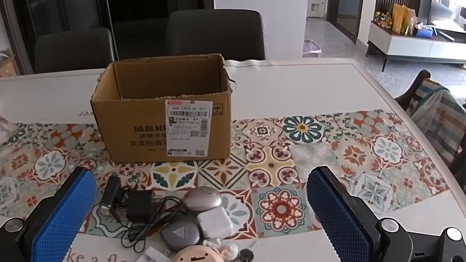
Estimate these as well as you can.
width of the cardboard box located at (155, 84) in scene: 231 mm
